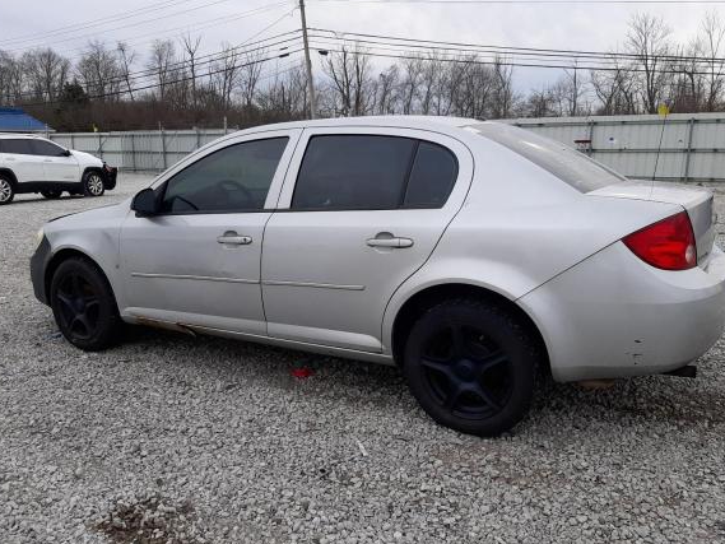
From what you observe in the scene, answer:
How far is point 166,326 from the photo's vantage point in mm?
4006

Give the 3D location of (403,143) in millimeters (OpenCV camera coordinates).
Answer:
(214, -675, 3166)

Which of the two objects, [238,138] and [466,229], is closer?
[466,229]

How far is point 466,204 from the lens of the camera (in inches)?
113

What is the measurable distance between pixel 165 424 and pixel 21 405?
0.98m

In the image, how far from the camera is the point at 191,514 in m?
2.48

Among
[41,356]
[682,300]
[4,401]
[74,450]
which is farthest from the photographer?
[41,356]

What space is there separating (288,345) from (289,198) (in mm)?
856

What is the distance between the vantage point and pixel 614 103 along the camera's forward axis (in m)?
41.5

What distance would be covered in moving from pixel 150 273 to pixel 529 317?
2.45 meters

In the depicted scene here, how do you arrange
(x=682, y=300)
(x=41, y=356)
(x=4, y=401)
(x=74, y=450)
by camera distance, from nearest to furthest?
(x=682, y=300), (x=74, y=450), (x=4, y=401), (x=41, y=356)

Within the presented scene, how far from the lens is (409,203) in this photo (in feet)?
9.95

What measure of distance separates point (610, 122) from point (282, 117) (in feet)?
130

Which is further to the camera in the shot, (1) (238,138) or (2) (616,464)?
(1) (238,138)

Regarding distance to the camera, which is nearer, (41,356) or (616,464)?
(616,464)

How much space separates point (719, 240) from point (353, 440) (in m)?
7.99

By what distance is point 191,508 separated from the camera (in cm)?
251

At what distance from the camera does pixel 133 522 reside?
2416mm

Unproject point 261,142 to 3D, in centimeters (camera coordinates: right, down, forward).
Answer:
(-61, -79, 368)

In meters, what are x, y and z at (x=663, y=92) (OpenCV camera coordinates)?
(18.45, -11.02, 36.85)

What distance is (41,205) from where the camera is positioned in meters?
15.7

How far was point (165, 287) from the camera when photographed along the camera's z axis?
3.90m

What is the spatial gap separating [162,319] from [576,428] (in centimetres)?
263
